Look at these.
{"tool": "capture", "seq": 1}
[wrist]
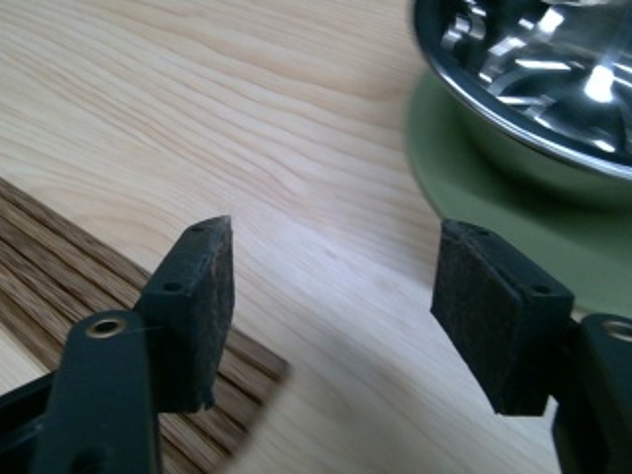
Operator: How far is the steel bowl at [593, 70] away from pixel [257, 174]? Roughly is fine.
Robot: 137mm.
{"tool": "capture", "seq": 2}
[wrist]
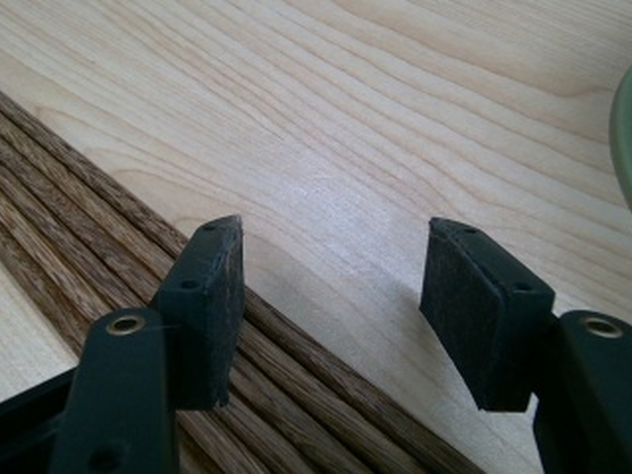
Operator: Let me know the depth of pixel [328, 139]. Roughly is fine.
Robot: 142mm.
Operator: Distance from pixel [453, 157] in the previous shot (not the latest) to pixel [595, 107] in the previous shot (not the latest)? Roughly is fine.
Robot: 54mm.
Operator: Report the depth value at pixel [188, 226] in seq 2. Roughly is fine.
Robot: 127mm.
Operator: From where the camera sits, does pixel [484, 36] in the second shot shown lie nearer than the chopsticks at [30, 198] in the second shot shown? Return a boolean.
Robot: False
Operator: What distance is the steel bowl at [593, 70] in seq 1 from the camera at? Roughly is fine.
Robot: 170mm.
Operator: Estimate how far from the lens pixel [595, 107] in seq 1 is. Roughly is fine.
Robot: 162mm.
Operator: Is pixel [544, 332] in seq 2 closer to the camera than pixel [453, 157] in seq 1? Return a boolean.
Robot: True
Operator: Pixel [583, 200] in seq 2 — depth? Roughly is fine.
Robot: 128mm.
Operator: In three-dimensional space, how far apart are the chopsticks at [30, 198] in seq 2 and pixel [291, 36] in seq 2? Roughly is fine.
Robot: 110mm.
